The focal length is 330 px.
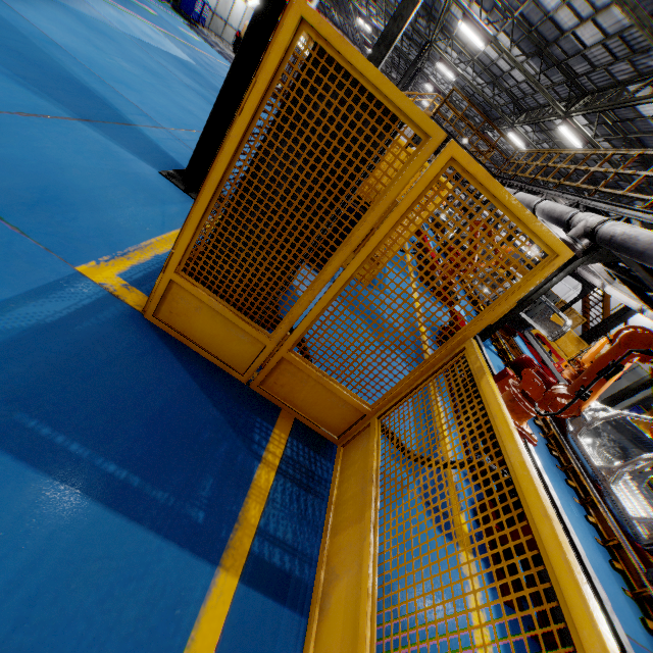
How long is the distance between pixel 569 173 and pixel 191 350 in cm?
1203

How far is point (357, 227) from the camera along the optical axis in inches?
79.7

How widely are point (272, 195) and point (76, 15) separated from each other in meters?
9.19

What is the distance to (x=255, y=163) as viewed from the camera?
6.41 feet

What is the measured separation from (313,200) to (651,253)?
5927 mm

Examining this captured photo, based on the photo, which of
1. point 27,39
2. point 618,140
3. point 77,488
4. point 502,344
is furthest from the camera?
point 618,140

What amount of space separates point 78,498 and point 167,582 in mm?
598

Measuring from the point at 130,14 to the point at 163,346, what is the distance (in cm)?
1417

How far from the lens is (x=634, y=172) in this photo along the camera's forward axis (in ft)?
24.3

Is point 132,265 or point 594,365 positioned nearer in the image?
point 132,265

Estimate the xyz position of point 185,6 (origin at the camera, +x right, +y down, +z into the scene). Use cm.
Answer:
(-848, -1920, 1959)

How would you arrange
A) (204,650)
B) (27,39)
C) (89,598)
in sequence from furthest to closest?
(27,39)
(204,650)
(89,598)

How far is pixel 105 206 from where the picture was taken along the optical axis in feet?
10.6

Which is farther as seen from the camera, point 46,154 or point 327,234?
point 46,154

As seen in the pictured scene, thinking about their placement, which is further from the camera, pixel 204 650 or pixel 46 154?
pixel 46 154

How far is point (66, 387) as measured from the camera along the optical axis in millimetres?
1906

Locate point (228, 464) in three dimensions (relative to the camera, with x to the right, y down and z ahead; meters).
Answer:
(-0.66, 0.92, 2.18)

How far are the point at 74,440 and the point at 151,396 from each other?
1.60 feet

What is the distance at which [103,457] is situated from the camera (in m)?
1.78

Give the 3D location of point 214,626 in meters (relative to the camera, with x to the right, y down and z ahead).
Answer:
(-0.54, 1.45, 1.58)

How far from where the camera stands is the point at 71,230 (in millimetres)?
2762

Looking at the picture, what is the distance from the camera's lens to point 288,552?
2.03m

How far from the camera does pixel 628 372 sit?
13.7 meters
